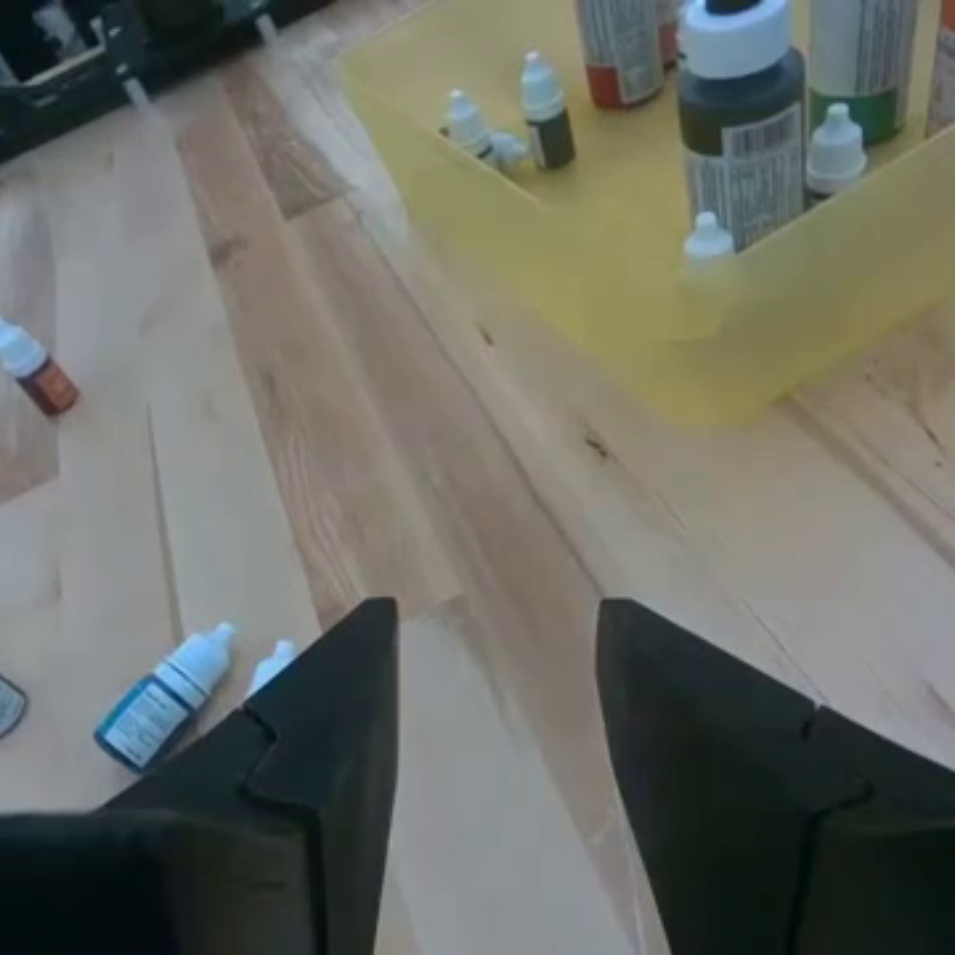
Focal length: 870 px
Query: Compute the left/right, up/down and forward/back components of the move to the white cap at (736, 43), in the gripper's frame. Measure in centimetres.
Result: Shift 7.7 centimetres to the right, 8.6 centimetres up and 17.0 centimetres forward.
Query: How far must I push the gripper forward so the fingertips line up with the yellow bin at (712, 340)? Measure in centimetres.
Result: 13.3 centimetres forward.
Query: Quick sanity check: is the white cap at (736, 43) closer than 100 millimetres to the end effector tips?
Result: No
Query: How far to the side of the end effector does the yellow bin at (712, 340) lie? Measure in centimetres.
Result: Should be 6.8 centimetres to the right.
